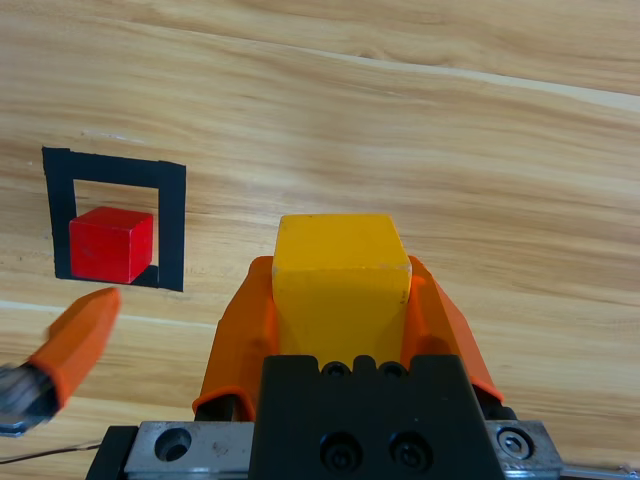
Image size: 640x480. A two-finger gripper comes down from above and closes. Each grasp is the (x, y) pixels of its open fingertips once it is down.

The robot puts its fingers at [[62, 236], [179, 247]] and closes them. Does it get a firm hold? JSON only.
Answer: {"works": true}

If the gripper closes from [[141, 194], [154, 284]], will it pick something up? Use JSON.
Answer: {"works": true}

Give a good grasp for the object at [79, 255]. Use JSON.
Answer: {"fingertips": [[116, 182], [131, 290]]}

